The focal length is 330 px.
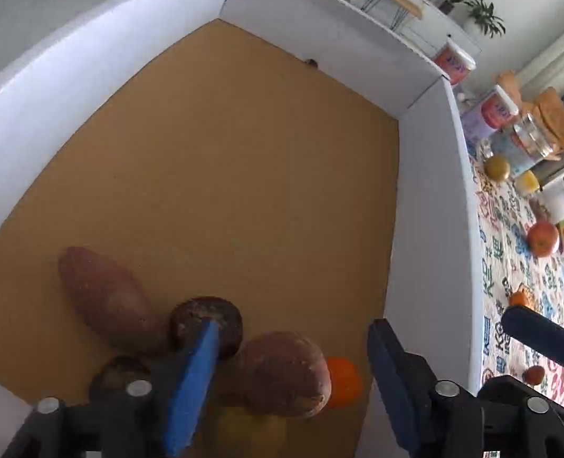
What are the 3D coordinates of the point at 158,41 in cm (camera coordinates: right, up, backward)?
(-12.0, 18.2, -26.3)

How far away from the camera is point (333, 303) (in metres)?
0.248

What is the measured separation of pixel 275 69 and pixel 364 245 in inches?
9.05

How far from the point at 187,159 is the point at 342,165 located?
156 millimetres

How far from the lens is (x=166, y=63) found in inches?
11.27

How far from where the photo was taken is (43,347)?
0.146 meters

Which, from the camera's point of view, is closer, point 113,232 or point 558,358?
point 558,358

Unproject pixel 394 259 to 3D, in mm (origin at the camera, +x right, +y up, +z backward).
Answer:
(105, -28, -291)

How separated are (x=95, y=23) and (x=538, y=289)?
688 mm

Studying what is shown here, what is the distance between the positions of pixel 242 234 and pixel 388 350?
0.160 metres

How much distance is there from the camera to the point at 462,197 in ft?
0.755

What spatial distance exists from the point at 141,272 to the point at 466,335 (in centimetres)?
20.8

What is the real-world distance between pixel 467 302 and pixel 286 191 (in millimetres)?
169

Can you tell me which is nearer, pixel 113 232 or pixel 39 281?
pixel 39 281

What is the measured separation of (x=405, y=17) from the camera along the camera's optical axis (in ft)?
6.986

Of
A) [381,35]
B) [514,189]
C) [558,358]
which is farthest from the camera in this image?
[514,189]

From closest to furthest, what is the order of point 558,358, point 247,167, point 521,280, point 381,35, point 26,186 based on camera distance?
1. point 558,358
2. point 26,186
3. point 247,167
4. point 381,35
5. point 521,280

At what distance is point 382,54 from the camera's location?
0.350m

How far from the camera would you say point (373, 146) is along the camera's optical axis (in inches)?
14.31

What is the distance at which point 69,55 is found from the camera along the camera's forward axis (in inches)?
5.81

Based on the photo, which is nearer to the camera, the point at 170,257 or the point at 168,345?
the point at 168,345

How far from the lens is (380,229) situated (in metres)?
0.308

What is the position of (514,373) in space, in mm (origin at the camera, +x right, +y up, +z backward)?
(308, -189, -320)
